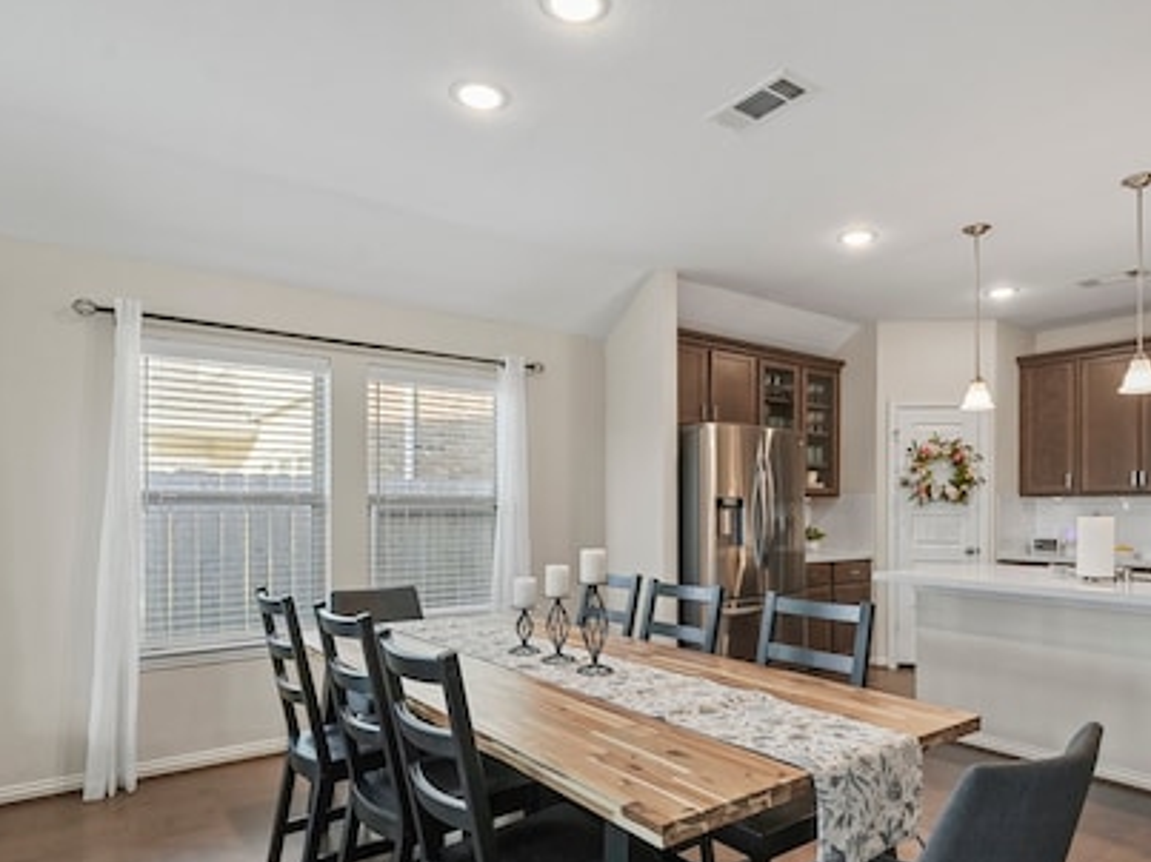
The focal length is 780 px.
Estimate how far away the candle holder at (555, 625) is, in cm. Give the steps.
Endpoints: (557, 596), (557, 661)
Physical span: about 21.7 cm
Span in the image = 661 - 596 = 65 px
Depth = focal length * physical span / span in the image = 780 * 21.7 / 65 = 260.4 cm
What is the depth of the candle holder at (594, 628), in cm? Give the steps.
Endpoints: (589, 583), (595, 675)
Physical span: about 30.5 cm
Span in the image = sqrt((595 - 589)^2 + (675 - 583)^2) = 92 px
Depth = focal length * physical span / span in the image = 780 * 30.5 / 92 = 258.6 cm
